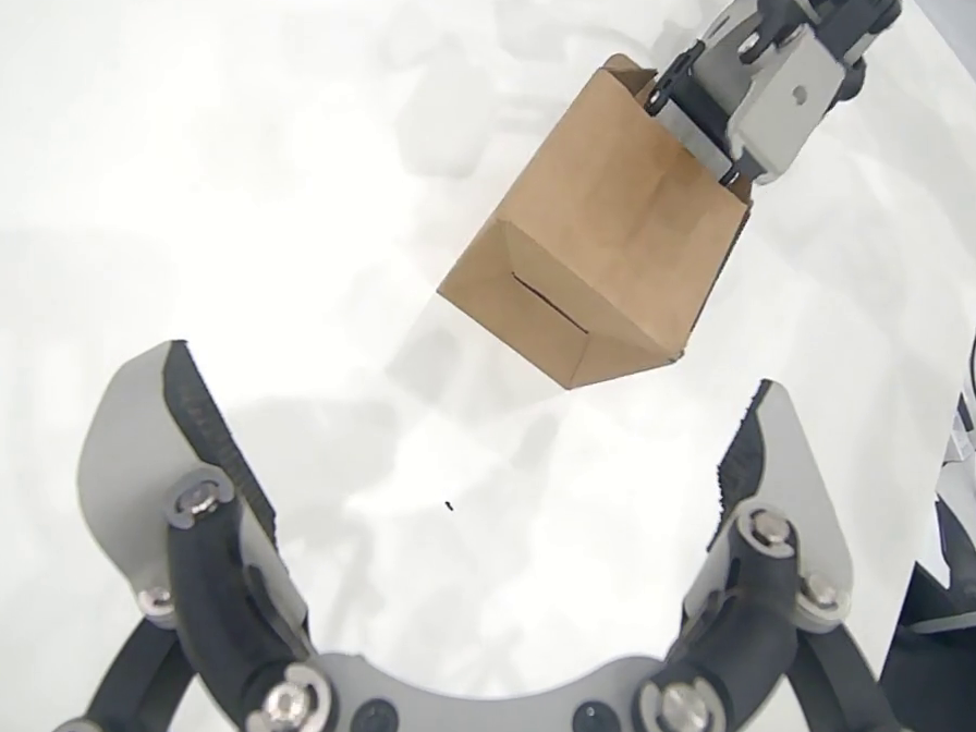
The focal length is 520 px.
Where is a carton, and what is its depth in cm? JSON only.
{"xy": [587, 254], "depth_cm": 17.7}
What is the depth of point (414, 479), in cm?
21.9
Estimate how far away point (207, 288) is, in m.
0.203
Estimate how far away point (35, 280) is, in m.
0.182
